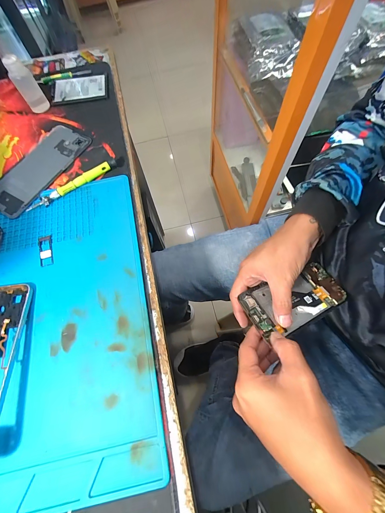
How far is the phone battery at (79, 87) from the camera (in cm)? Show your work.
Opposite edges: (53, 92), (107, 86)
True span ≈ 9.3 cm
Span in the image = √((107 - 53)² + (92 - 86)²) = 54 px
Focal length ≈ 230 px
Depth = focal length · true span / span in the image = 230 · 9.3 / 54 = 39.6 cm
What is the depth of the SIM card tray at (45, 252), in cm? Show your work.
Opposite edges: (44, 236), (47, 265)
True span ≈ 3.6 cm
Span in the image = √((47 - 44)² + (265 - 236)²) = 29 px
Depth = focal length · true span / span in the image = 230 · 3.6 / 29 = 28.6 cm
